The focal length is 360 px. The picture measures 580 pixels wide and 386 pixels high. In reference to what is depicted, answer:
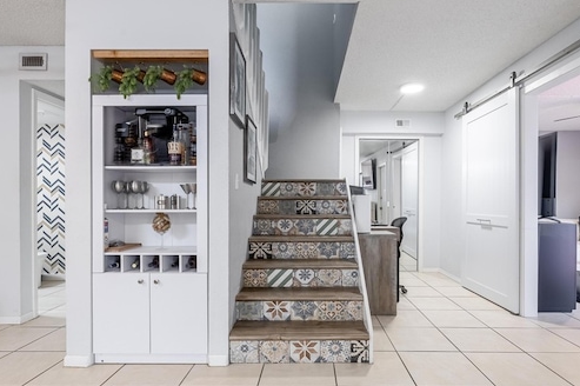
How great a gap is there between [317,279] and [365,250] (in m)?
0.78

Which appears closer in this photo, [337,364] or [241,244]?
[337,364]

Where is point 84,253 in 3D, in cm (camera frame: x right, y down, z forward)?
(-136, 40, 243)

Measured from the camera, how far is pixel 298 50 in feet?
17.6

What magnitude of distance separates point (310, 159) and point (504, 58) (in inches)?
106

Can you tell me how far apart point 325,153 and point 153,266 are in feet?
10.8

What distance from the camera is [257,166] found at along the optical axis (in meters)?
3.82

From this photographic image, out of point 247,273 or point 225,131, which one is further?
point 247,273

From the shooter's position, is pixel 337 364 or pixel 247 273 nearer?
pixel 337 364

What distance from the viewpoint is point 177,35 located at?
2.46 metres

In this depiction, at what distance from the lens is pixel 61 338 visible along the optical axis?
2945 mm

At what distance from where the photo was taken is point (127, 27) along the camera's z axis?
247 cm

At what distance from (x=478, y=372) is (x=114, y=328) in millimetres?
2363

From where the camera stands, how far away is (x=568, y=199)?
6284mm

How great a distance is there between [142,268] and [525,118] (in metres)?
3.54

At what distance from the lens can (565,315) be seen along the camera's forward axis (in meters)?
3.33

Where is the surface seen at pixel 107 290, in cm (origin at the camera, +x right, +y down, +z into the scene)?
(-120, 64, 242)

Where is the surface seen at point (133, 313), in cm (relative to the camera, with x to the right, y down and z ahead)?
(-103, 80, 239)

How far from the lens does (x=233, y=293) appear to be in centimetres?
258

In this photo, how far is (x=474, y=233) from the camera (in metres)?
4.11

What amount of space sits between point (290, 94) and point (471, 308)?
3655 mm
